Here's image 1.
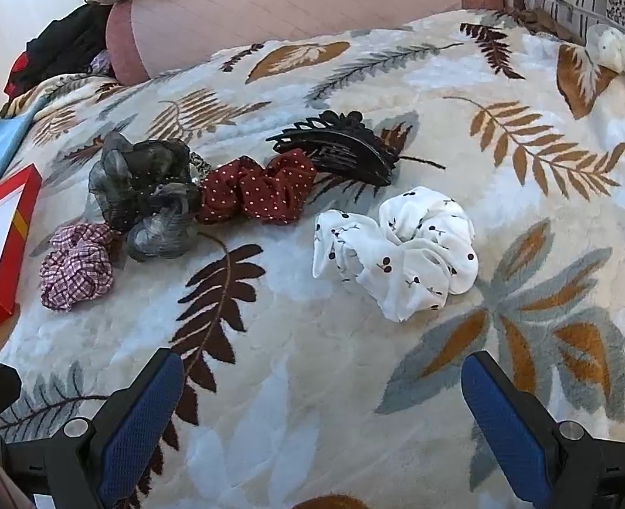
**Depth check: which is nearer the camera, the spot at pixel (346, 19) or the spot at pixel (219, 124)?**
the spot at pixel (219, 124)

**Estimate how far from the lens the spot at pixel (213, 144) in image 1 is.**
35.1 centimeters

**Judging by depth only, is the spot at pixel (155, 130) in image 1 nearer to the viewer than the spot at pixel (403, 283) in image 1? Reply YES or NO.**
NO

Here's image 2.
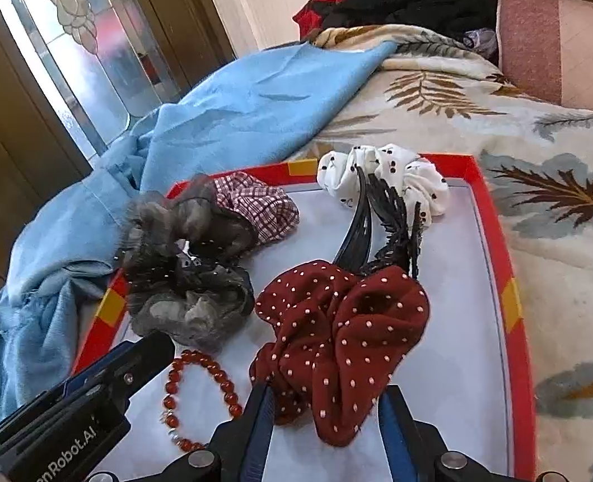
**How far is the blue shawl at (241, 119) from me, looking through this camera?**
45.3 centimeters

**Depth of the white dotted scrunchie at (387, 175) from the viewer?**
21.1 centimeters

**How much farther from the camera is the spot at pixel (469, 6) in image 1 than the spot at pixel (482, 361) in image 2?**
35.0 centimeters

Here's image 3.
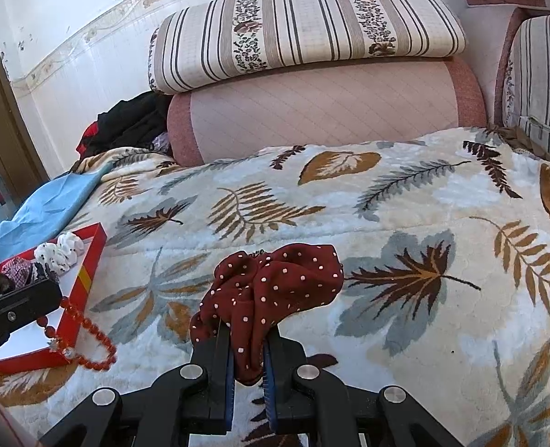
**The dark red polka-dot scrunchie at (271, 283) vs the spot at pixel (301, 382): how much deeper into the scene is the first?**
4.4 centimeters

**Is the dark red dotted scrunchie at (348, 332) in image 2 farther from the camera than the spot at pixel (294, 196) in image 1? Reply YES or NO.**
NO

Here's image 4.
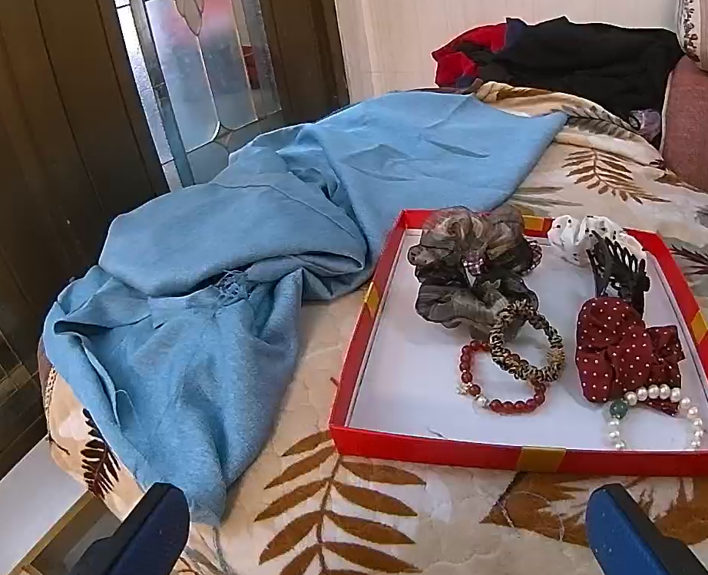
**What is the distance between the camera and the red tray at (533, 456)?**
23.4 centimeters

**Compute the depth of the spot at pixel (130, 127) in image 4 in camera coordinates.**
85.7 centimeters

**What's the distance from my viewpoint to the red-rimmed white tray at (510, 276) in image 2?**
15.1 centimeters

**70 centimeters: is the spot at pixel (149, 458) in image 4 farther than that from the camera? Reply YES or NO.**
NO

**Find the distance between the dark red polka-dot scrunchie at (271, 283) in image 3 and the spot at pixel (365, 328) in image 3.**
13.6 centimeters

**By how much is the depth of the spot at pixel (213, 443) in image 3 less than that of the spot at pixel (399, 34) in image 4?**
101.4 centimeters

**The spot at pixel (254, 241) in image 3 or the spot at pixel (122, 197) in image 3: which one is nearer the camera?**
the spot at pixel (254, 241) in image 3

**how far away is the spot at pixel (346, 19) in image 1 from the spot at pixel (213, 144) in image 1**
38.8 centimeters

